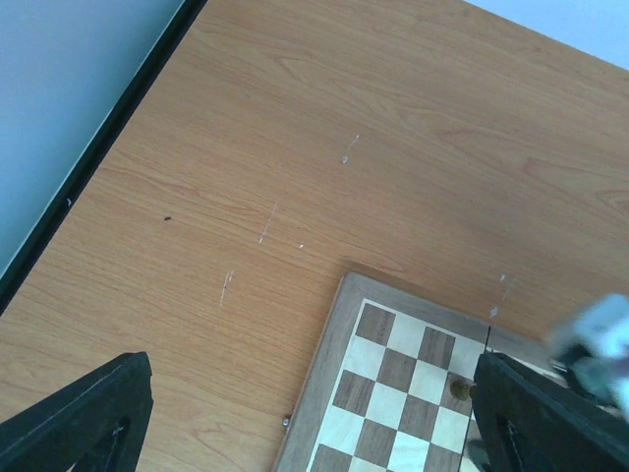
Input: Is the point at column 275, row 367 further away from the camera than the point at column 122, row 368?
A: Yes
B: No
Output: A
Input: What's the camera depth reading for the point at column 267, row 184?
A: 57.7 cm
B: 84.3 cm
C: 39.5 cm
D: 27.1 cm
Output: C
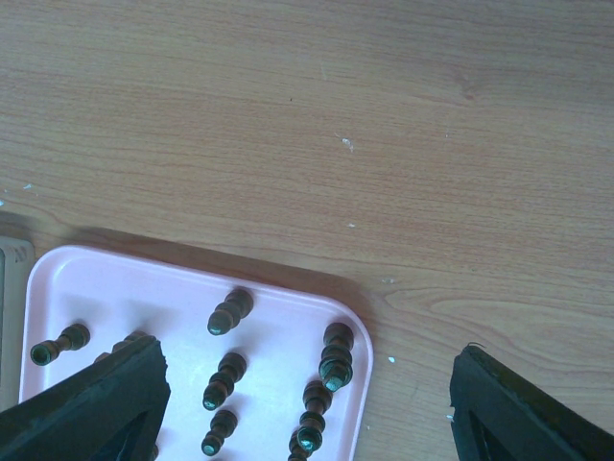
Input: Is the point at column 324, row 206 further away from the camera than the point at column 82, row 396?
A: No
B: Yes
Output: B
Input: What's the camera depth reading for the point at column 598, row 32?
A: 52.3 cm
B: 18.7 cm
C: 11.2 cm
D: 31.3 cm
Output: B
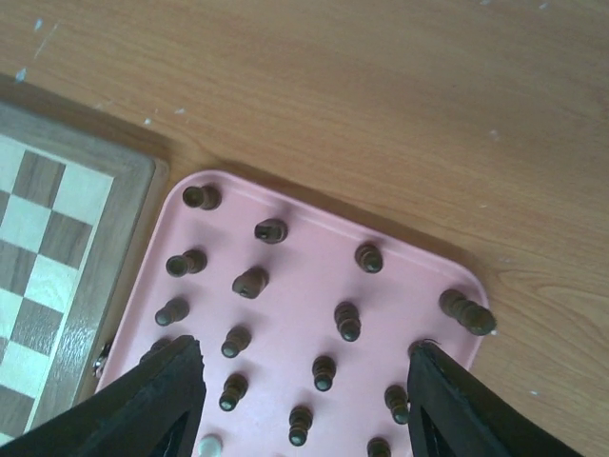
Input: Is the point at column 469, row 416 further away from the camera than the point at column 35, row 81?
A: No
B: Yes
Output: A
Input: What's the camera depth reading for the point at column 328, row 178?
A: 52.1 cm
B: 11.9 cm
C: 24.9 cm
Output: C
